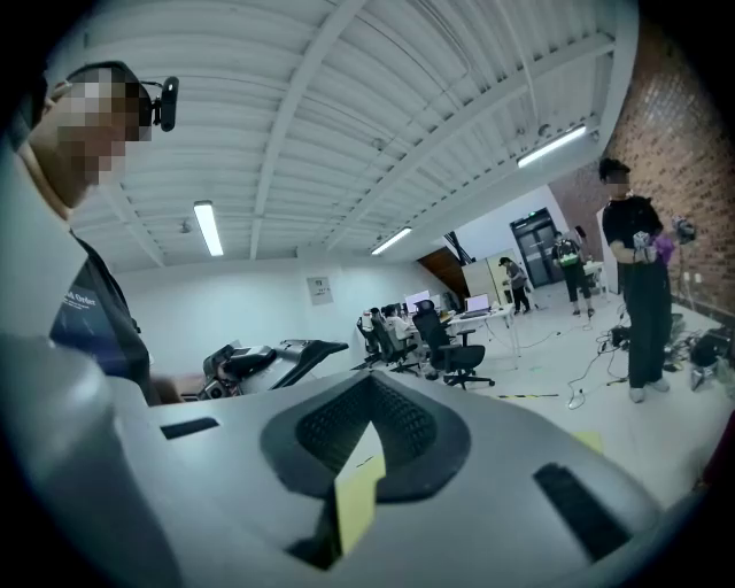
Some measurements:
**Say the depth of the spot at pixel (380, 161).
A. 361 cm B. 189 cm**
B. 189 cm

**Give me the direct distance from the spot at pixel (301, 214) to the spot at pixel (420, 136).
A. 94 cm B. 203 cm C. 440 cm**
B. 203 cm

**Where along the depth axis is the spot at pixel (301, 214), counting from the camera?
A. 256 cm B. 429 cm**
A. 256 cm

